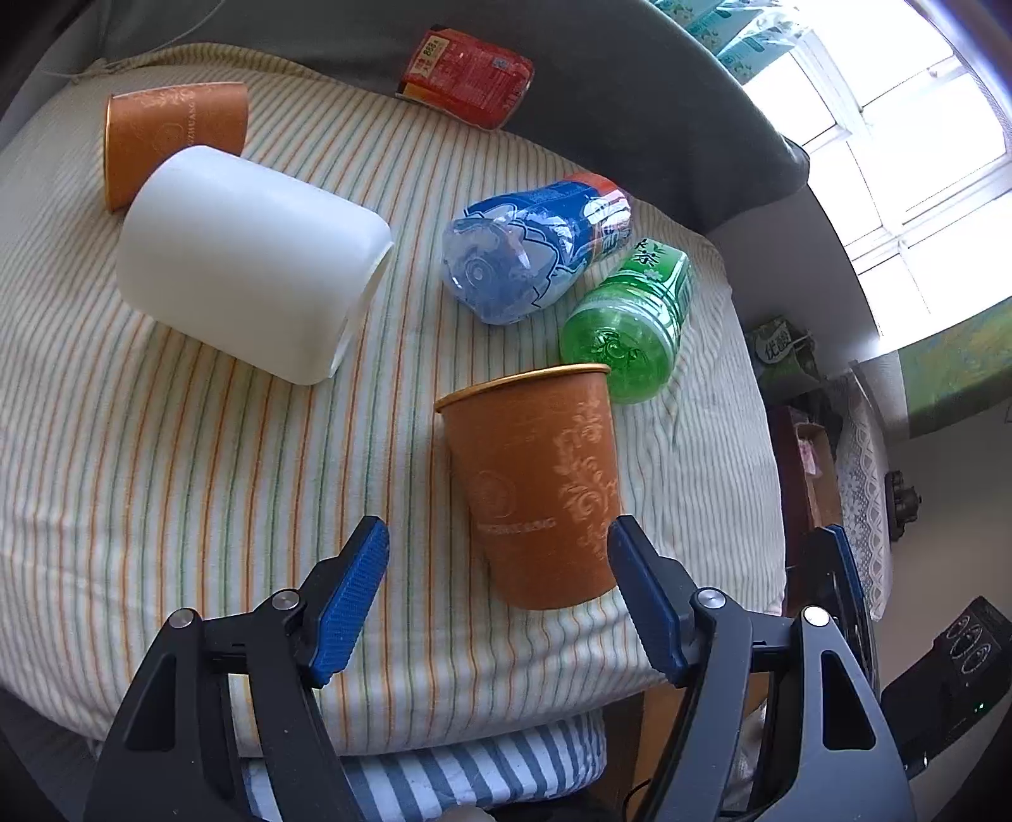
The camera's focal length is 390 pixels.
If a robot mixed up left and right and fetched what it thought was the right one of the brown paper cup @ x=532, y=441 and the white cup @ x=247, y=258 in this image, which would it bring, the brown paper cup @ x=532, y=441 or the white cup @ x=247, y=258?
(A) the white cup
(B) the brown paper cup
(A) the white cup

When shrinking the frame from the left edge only, which survives the crop longest, the white cup @ x=247, y=258 or the green tea bottle @ x=627, y=324?
(A) the green tea bottle
(B) the white cup
(A) the green tea bottle

Does `assert z(the green tea bottle @ x=627, y=324) >= z(the white cup @ x=247, y=258)` pass, with z the distance along the camera's optical axis?
(A) no
(B) yes
(B) yes

In a selfie-style mirrored version of this photo, is the striped cushion @ x=166, y=475 on the right side?
(A) yes
(B) no
(A) yes

If the photo were flipped vertically, which side would the striped cushion @ x=166, y=475 be on, right or left?
(A) left
(B) right
(A) left

